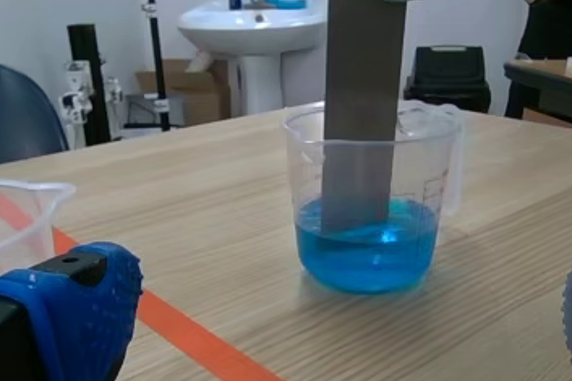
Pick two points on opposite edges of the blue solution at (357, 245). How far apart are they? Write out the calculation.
True size: about 7.2 cm
Edge pixels: (299, 247), (433, 244)
Size in the image = sqrt((433 - 299)^2 + (247 - 244)^2) = 134 px
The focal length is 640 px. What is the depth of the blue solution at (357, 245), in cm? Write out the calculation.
Depth = focal length * true size / size in the image = 640 * 7.2 / 134 = 34.4 cm
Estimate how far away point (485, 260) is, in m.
0.385
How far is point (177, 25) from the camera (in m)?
2.403
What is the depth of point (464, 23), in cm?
238.8
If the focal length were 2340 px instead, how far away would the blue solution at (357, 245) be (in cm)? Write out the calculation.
Depth = focal length * true size / size in the image = 2340 * 7.2 / 134 = 125.7 cm
